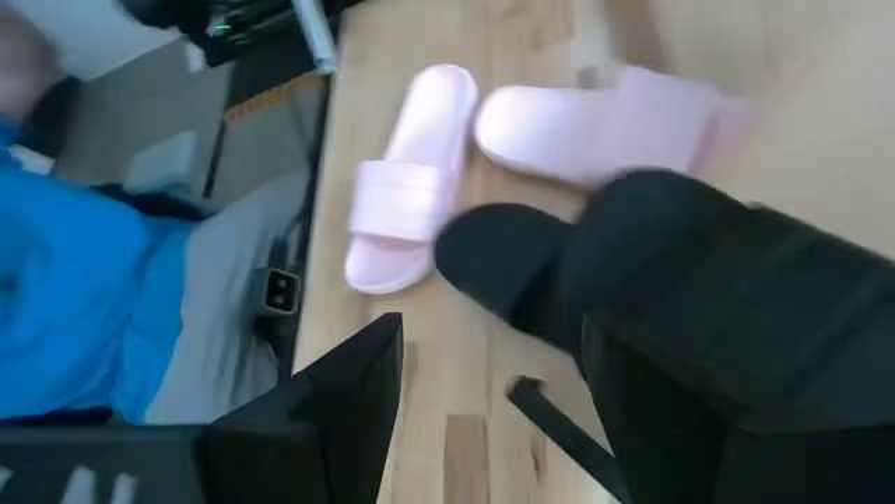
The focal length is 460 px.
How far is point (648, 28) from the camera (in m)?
0.42
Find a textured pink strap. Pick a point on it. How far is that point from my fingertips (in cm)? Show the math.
Where the fingertips would meet: at (501, 330), depth ~ 10.9 cm
Textured pink strap: at (402, 207), depth ~ 41.6 cm
Ahead = object depth - fingertip depth = 41.6 - 10.9 = 30.7 cm
Right of the fingertips ~ -6.1 cm
Down from the fingertips ~ -6.0 cm
Distance = sqrt(ahead**2 + right**2 + down**2) = sqrt(30.7**2 + (-6.1)**2 + (-6.0)**2) = 31.9 cm
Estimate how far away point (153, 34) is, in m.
2.75
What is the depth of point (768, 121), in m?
0.35
